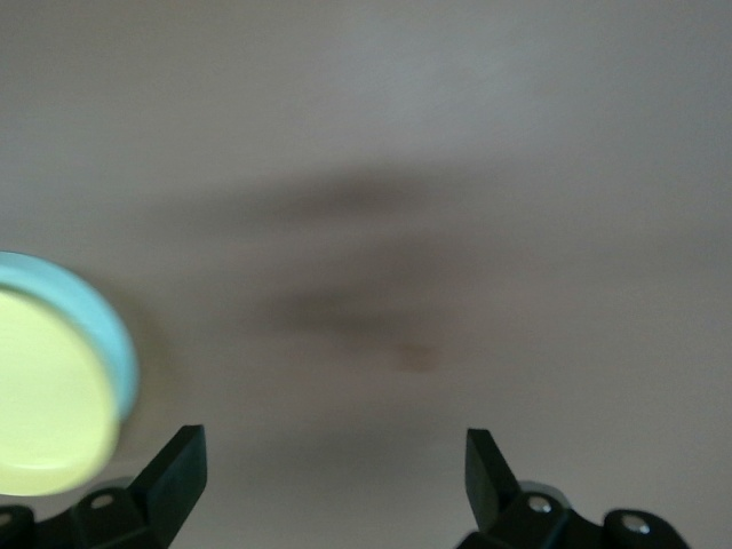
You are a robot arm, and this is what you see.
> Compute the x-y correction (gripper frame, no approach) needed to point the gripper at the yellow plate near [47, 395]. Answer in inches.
left by 9.5 and down by 2.2
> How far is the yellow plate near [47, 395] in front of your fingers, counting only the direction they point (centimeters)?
18.0
